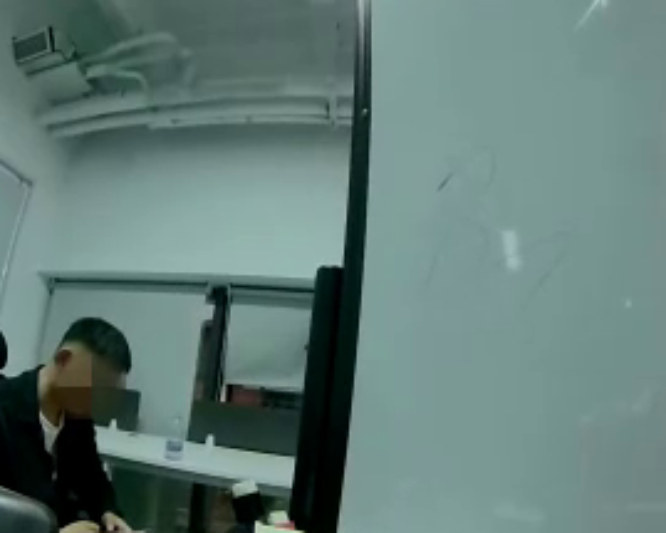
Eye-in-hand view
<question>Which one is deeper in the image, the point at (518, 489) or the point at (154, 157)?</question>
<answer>Probably the point at (154, 157).</answer>
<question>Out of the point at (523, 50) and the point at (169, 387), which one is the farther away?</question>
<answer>Probably the point at (169, 387).</answer>
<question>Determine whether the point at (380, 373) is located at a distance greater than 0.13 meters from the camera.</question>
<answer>Yes.</answer>
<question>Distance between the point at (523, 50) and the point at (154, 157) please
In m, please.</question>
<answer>I'd say 2.76 meters.</answer>
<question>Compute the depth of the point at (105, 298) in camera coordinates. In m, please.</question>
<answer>Approximately 2.27 meters.</answer>
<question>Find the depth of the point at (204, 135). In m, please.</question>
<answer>Its depth is about 2.53 meters.</answer>
